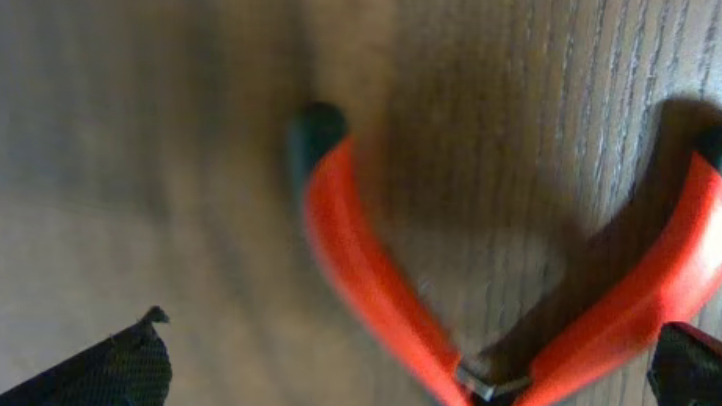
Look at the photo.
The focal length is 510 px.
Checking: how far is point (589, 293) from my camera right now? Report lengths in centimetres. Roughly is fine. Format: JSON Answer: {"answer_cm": 11}
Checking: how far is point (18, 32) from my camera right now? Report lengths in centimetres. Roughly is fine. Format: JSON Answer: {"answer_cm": 12}
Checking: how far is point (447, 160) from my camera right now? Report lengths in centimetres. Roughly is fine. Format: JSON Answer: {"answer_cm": 10}
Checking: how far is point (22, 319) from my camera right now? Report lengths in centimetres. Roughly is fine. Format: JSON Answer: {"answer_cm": 15}
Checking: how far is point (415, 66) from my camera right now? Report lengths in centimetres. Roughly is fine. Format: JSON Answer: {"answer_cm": 10}
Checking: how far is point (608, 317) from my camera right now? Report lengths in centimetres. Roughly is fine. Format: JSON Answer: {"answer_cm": 10}
